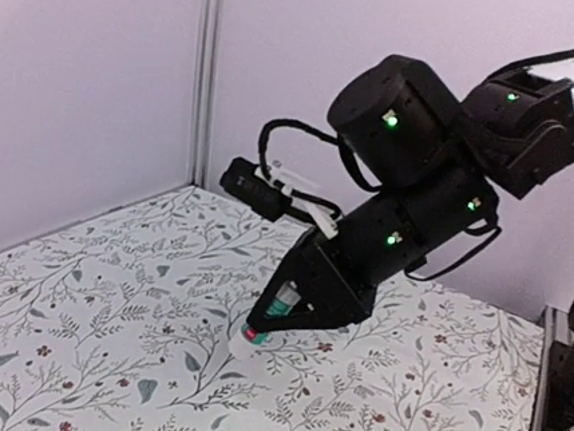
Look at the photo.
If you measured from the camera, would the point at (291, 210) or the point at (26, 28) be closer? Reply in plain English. The point at (291, 210).
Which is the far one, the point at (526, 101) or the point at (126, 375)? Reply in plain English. Probably the point at (126, 375).
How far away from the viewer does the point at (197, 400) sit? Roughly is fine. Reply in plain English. I'd say 40 cm.
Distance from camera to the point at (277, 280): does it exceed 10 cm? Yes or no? Yes.
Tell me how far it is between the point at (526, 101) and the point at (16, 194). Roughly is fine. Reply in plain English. roughly 66 cm
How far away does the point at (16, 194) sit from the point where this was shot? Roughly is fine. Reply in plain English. I'd estimate 61 cm.
